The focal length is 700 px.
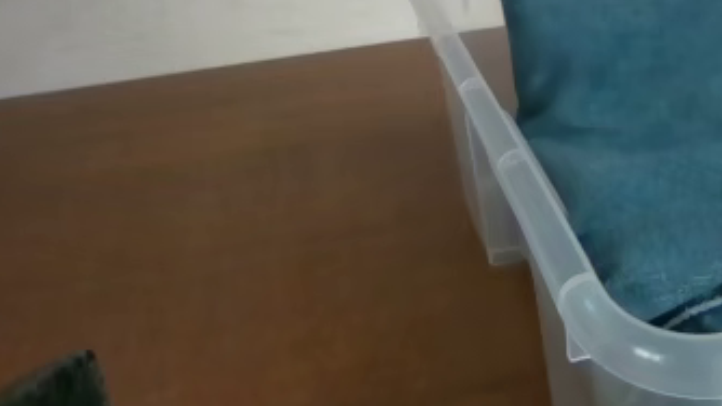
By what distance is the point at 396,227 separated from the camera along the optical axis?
1.328 feet

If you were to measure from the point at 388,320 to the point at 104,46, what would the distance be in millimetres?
399

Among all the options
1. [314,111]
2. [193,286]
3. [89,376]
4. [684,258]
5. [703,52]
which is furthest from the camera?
[314,111]

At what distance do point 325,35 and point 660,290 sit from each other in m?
0.481

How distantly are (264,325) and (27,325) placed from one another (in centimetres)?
12.7

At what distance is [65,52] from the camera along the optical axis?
61.7cm

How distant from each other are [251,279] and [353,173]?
0.341 feet

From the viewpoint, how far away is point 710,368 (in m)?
0.139

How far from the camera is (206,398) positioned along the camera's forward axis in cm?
32.9

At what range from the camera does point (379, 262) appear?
38.3 centimetres

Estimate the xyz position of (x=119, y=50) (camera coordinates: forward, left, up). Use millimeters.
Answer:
(617, 202, 131)

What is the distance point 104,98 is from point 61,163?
0.101 m

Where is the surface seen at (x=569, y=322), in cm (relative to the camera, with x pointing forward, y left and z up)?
(15.8, -4.8, -2.7)

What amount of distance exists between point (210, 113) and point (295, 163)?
112mm

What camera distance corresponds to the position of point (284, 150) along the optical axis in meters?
0.496

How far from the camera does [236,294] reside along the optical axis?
382 mm

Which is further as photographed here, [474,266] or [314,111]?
[314,111]

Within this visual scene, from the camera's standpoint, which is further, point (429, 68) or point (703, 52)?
point (429, 68)

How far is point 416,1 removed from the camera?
34.1cm

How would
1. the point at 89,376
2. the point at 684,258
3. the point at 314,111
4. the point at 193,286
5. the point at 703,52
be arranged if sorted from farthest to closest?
1. the point at 314,111
2. the point at 193,286
3. the point at 703,52
4. the point at 684,258
5. the point at 89,376

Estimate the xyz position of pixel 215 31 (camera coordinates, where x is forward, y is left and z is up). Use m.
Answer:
(0.610, 0.123, 0.148)

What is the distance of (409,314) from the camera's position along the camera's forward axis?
1.140 ft

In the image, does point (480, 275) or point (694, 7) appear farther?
point (480, 275)
